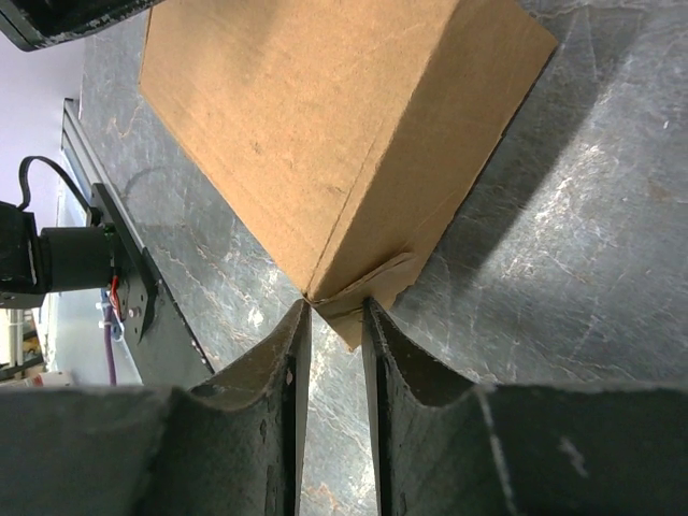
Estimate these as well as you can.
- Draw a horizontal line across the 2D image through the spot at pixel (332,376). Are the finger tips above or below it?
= above
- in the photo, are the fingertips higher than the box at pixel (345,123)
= no
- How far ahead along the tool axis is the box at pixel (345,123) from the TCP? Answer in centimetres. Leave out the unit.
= 1.8
